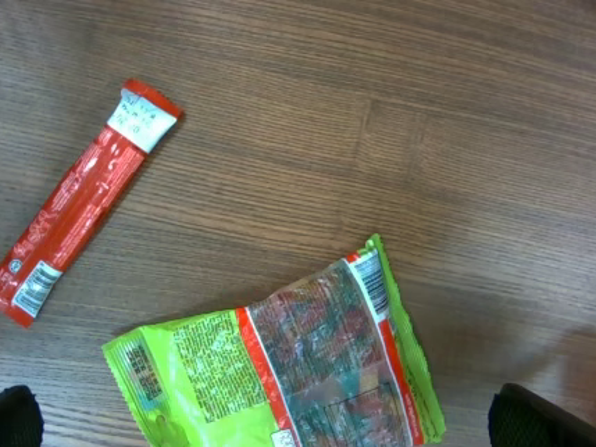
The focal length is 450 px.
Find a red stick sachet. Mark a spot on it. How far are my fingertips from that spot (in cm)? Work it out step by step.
Where the fingertips would meet: pixel (263, 410), depth ≈ 9.5 cm
Red stick sachet: pixel (14, 289), depth ≈ 25.2 cm
Forward = object depth - fingertip depth = 25.2 - 9.5 = 15.7 cm
Right of the fingertips ≈ -14.1 cm
Down from the fingertips ≈ -1.2 cm
Total distance = sqrt(forward^2 + right^2 + down^2) = sqrt(15.7^2 + (-14.1)^2 + (-1.2)^2) = 21.1 cm
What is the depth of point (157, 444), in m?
0.262
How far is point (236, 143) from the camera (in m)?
0.264
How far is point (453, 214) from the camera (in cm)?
28.5
